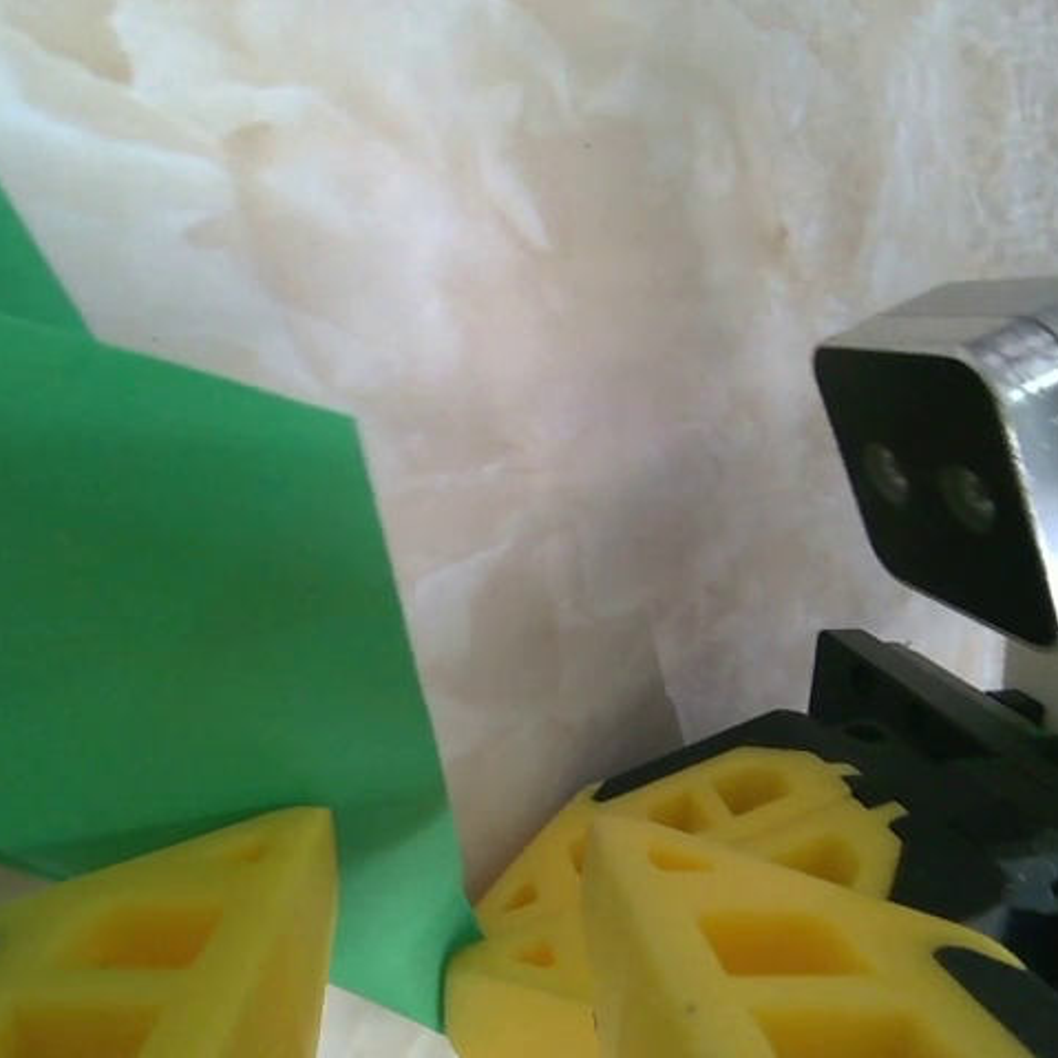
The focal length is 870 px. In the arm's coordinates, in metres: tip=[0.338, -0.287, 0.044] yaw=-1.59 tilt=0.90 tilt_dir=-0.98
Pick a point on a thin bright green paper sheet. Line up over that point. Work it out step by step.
Thin bright green paper sheet: at (85, 628)
Going straight down, the gripper lands at: (409, 833)
Error right in the picture ≈ -0.035 m
Error up in the picture ≈ 0.025 m
Picture right, in the arm's axes = (cos(yaw), sin(yaw)) = (cos(-1.59), sin(-1.59)) = (-0.019, -1.000)
Picture up, in the arm's axes = (-sin(yaw), cos(yaw)) = (1.000, -0.019)
Move = error right × picture right + error up × picture up = -0.035 × (-0.019, -1.000) + 0.025 × (1.000, -0.019) = (0.026, 0.035) m
New position = tip + move = (0.338, -0.287) + (0.026, 0.035) = (0.364, -0.252) m
Distance to move = √(0.026² + 0.035²) = 0.044 m
Lined up before the move (within 0.02 m)? 0.044 ≥ 0.02, so no
